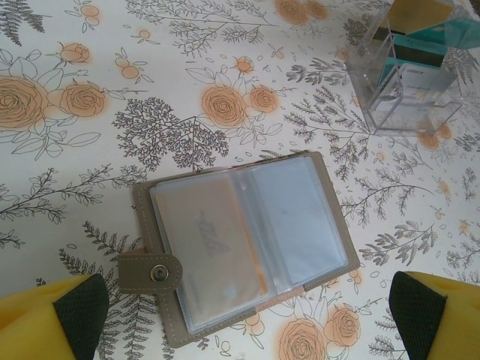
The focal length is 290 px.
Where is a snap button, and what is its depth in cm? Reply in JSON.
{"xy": [159, 273], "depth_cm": 16.5}
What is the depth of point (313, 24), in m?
0.340
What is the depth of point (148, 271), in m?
0.164
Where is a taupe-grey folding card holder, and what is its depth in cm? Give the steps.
Pixel: (241, 239)
Edges: (202, 173), (254, 313)
Apparent span = √((254 − 202)² + (313 − 173)²) = 149 px
Real span ≈ 10.1 cm
Distance = focal length × real span ÷ apparent span = 290 × 10.1 ÷ 149 = 19.7 cm
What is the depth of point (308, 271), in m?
0.216
